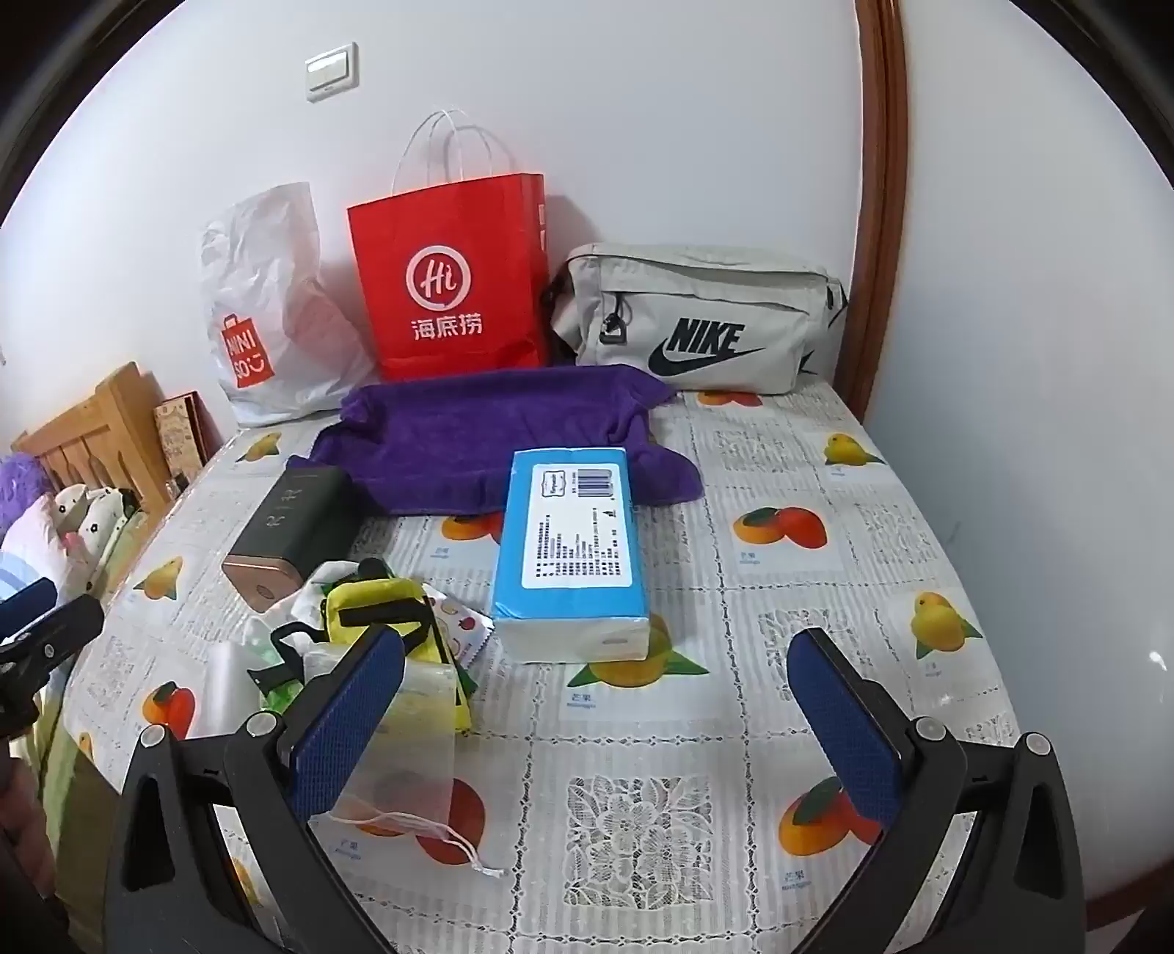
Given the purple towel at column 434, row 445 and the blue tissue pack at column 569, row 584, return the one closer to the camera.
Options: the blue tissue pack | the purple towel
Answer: the blue tissue pack
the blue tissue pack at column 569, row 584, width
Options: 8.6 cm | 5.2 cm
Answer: 8.6 cm
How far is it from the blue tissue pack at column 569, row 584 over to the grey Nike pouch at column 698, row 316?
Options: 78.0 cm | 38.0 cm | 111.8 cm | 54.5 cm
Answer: 38.0 cm
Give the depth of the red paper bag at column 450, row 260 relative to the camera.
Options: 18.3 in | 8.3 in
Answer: 18.3 in
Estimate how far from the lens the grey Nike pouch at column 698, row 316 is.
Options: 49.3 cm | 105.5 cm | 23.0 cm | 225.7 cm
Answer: 49.3 cm
